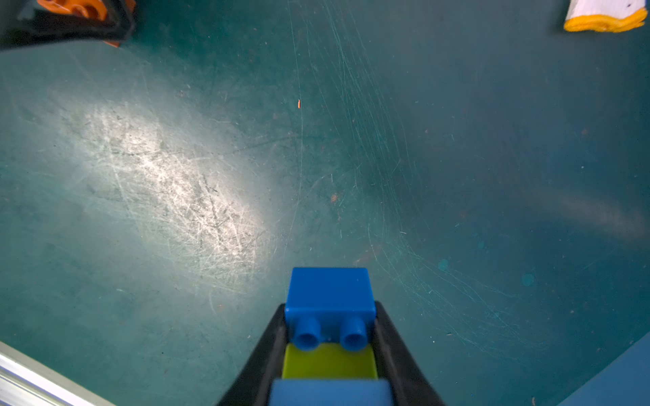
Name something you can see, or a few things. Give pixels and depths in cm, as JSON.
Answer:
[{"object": "dark blue brick", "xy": [329, 291], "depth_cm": 8.7}]

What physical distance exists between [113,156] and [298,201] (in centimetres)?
14.2

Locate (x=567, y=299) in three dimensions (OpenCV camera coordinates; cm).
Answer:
(31.3, 12.2, 29.1)

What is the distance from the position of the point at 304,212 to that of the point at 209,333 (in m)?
0.145

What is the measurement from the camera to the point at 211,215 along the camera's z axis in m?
0.193

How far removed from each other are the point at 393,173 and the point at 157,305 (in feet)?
0.791

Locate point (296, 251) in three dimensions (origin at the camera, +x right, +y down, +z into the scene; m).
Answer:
(-0.025, 0.047, 0.214)

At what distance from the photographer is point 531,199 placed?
0.243 metres

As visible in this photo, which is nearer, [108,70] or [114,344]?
[108,70]

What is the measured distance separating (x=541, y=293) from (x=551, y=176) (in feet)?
0.460

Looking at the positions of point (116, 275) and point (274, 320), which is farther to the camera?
point (116, 275)

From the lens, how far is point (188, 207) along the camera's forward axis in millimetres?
188

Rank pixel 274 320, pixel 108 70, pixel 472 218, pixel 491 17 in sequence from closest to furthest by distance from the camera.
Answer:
pixel 274 320 < pixel 108 70 < pixel 491 17 < pixel 472 218

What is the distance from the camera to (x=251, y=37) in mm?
166

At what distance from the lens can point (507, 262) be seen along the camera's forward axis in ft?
0.851

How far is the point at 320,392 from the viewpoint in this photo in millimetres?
61

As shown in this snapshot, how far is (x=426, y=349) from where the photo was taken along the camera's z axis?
273 mm

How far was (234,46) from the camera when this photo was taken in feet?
0.543
